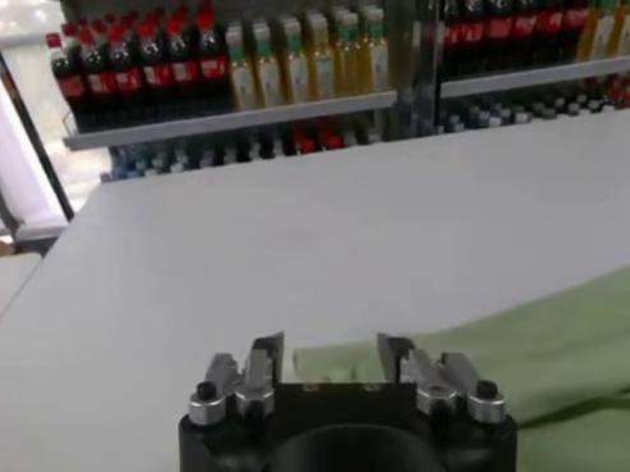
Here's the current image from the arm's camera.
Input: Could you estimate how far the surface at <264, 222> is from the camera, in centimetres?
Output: 49.8 cm.
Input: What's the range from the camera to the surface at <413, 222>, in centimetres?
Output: 46.9 cm.
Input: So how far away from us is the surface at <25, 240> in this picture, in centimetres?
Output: 188.4 cm.
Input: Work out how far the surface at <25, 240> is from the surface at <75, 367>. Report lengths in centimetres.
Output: 191.3 cm.
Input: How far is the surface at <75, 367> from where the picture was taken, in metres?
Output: 0.338 m.
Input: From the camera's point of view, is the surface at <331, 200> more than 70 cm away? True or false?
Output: False.
